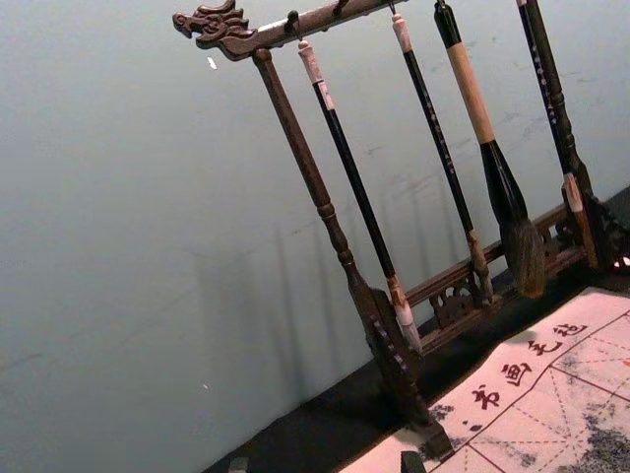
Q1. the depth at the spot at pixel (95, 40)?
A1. That's 0.316 m.

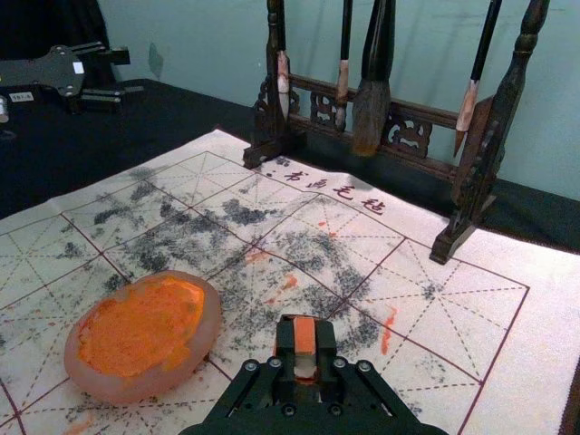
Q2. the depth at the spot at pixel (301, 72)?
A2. That's 0.526 m.

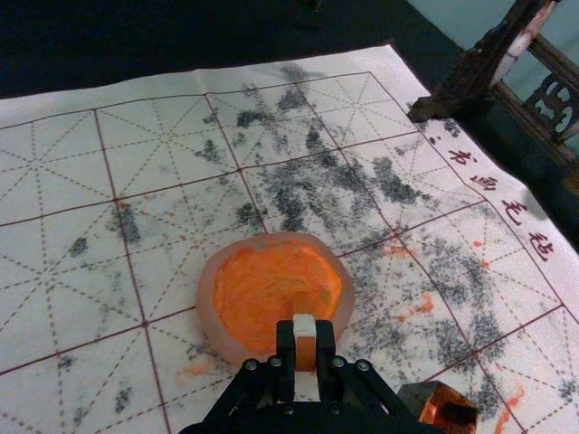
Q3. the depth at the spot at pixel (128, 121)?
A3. That's 0.306 m.

